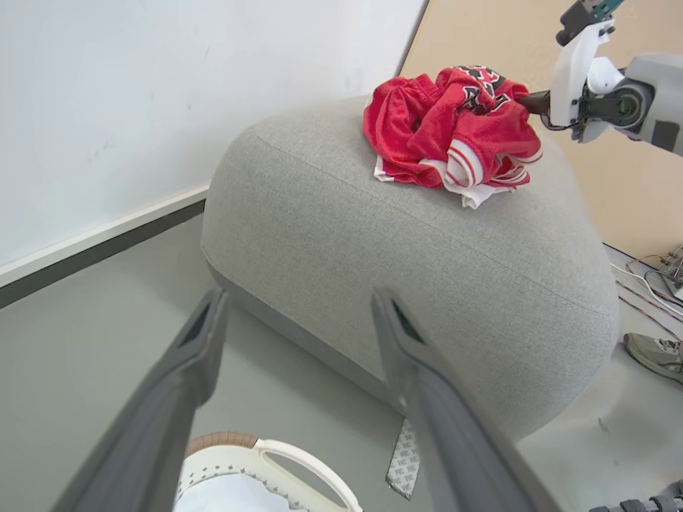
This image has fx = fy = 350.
the clothing span across:
16.8 centimetres
the dark baseboard/the light-grey seat farther from lens:
the dark baseboard
the dark baseboard–the clothing distance:
66.1 centimetres
